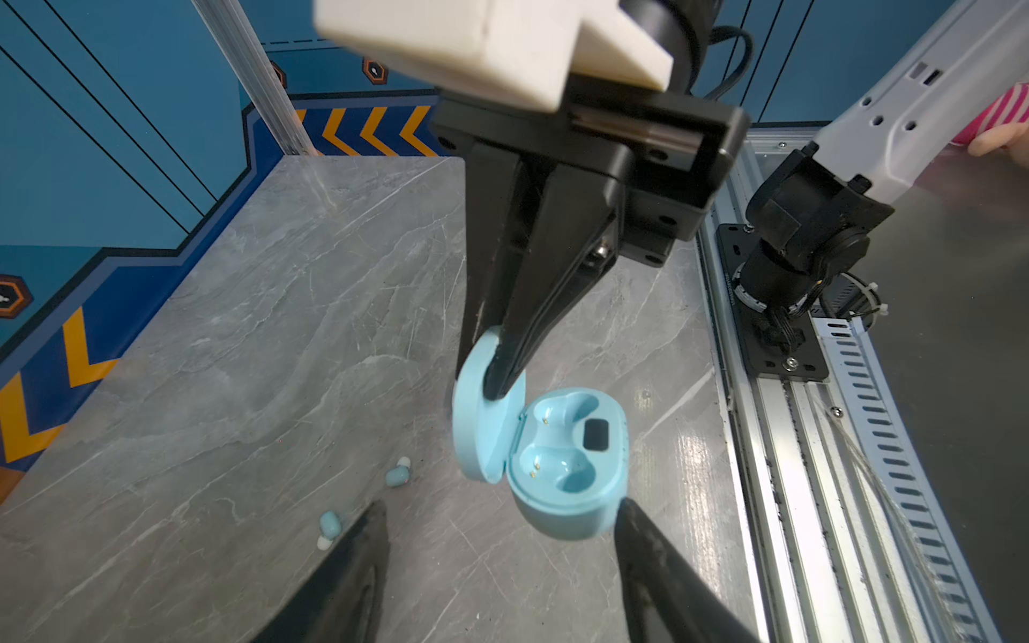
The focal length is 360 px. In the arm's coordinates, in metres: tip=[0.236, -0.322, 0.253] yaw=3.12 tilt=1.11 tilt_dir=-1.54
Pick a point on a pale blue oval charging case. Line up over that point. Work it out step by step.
Pale blue oval charging case: pixel (559, 445)
Spot straight below the gripper: (532, 577)
Error right in the image: about 0.019 m
Error up in the image: about 0.026 m
Image right, in the arm's axes = (cos(yaw), sin(yaw)) = (cos(3.12), sin(3.12)) = (-1.000, 0.022)
Image up, in the arm's axes = (-sin(yaw), cos(yaw)) = (-0.022, -1.000)
Move = error right * image right + error up * image up = 0.019 * (-1.000, 0.022) + 0.026 * (-0.022, -1.000) = (-0.020, -0.026) m
Target = tip + move = (0.236, -0.322) + (-0.020, -0.026) = (0.216, -0.348) m
Length of the move = sqrt((-0.020)^2 + (-0.026)^2) = 0.033 m
Lined up to begin with (within 0.02 m)? 0.033 >= 0.02, so no
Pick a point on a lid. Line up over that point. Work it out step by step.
Lid: pixel (487, 420)
Spot straight below the gripper: (532, 577)
Error right in the image: about -0.004 m
Error up in the image: about 0.030 m
Image right, in the arm's axes = (cos(yaw), sin(yaw)) = (cos(3.12), sin(3.12)) = (-1.000, 0.022)
Image up, in the arm's axes = (-sin(yaw), cos(yaw)) = (-0.022, -1.000)
Move = error right * image right + error up * image up = -0.004 * (-1.000, 0.022) + 0.030 * (-0.022, -1.000) = (0.003, -0.030) m
Target = tip + move = (0.236, -0.322) + (0.003, -0.030) = (0.239, -0.352) m
Length of the move = sqrt(0.003^2 + (-0.030)^2) = 0.030 m
Lined up to begin with (within 0.02 m)? 0.030 >= 0.02, so no
